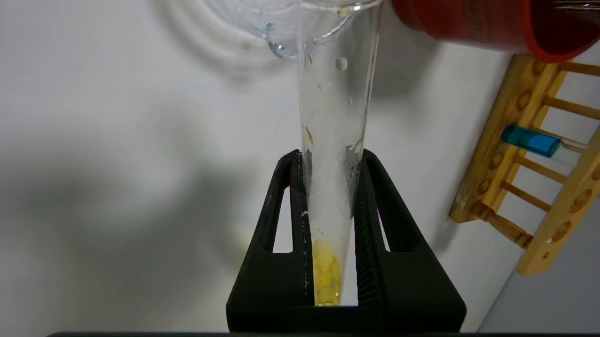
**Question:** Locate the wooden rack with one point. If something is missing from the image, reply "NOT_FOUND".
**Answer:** x=497, y=159

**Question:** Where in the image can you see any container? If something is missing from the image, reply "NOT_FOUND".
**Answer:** x=263, y=23

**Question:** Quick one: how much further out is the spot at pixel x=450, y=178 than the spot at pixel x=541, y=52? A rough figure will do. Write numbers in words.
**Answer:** Seventeen centimetres

